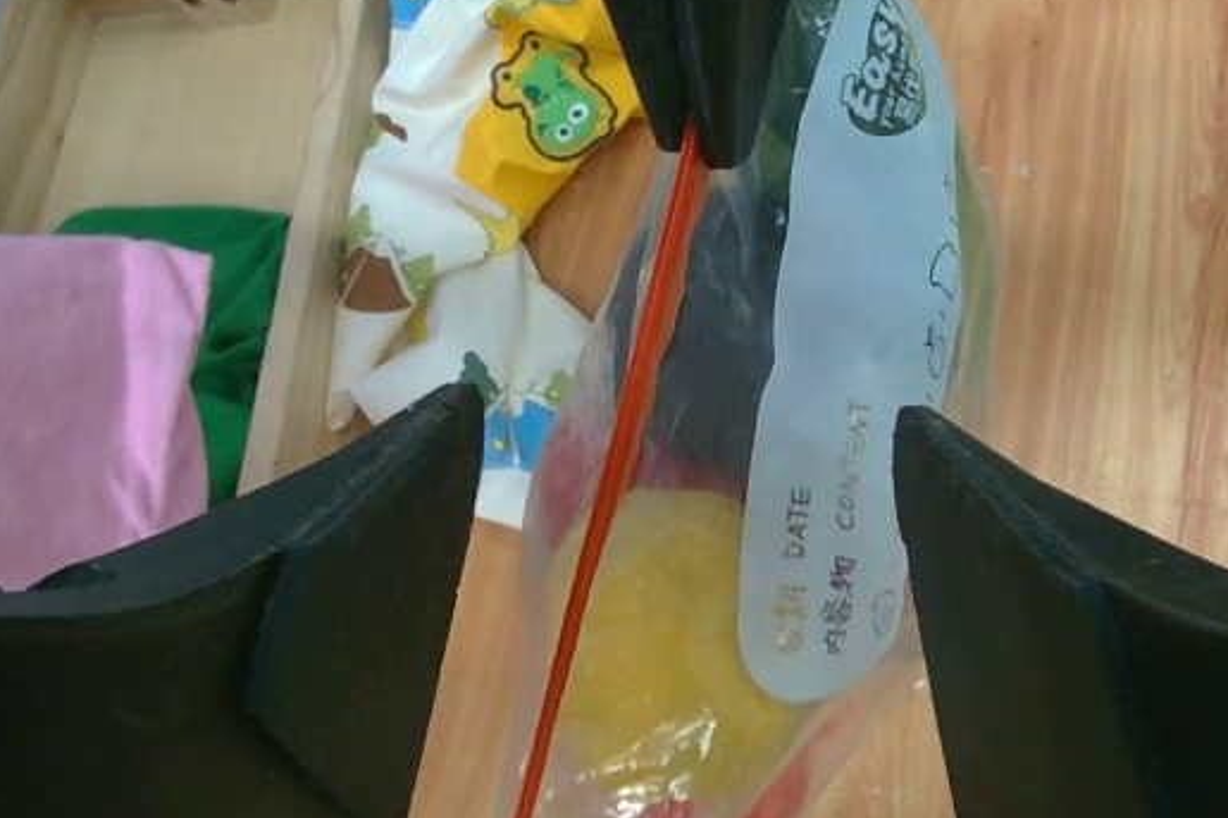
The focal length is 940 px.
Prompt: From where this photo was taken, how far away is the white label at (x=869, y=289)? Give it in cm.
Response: 17.2cm

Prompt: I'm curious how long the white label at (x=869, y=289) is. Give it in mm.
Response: 134mm

